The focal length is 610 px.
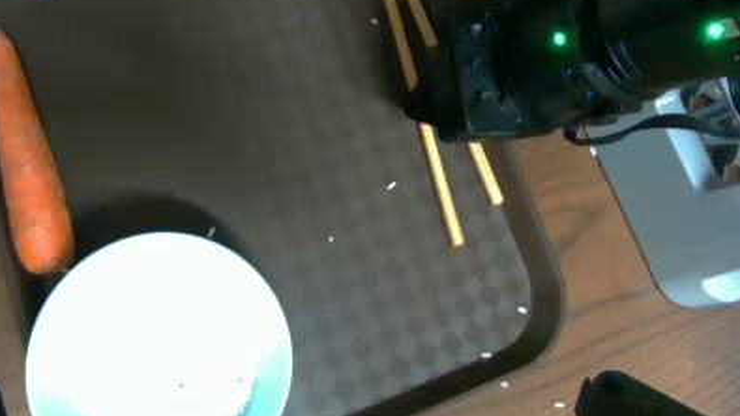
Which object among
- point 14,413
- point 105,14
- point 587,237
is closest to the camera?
point 14,413

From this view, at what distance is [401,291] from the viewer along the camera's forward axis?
36.8cm

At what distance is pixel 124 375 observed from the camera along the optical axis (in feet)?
0.965

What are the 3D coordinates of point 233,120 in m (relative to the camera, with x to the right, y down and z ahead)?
(-0.082, -0.052, 0.353)

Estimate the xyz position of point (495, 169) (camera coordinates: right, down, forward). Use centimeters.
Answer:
(7.9, -2.5, 40.5)

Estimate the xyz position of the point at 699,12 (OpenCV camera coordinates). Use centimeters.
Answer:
(10.7, -6.4, 21.1)

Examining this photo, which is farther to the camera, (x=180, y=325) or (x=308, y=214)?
(x=308, y=214)

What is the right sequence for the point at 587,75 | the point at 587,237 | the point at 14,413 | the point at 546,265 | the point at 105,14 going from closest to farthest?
the point at 587,75
the point at 14,413
the point at 105,14
the point at 546,265
the point at 587,237

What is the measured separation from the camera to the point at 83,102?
32.5cm

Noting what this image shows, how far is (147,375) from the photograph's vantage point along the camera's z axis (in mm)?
297

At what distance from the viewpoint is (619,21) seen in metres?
0.234

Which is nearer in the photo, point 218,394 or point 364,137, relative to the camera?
point 218,394

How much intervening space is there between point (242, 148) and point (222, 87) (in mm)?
40

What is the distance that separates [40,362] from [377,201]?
0.204 metres

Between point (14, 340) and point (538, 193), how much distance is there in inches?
12.86

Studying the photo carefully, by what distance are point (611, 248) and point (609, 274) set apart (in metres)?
0.018

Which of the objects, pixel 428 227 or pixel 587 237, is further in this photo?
pixel 587 237

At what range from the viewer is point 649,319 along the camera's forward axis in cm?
42.7

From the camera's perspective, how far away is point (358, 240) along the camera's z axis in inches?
14.35

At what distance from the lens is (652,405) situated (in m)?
0.085

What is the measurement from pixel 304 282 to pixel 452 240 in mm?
97

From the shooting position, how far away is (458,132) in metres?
0.299

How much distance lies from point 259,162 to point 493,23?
0.149 m
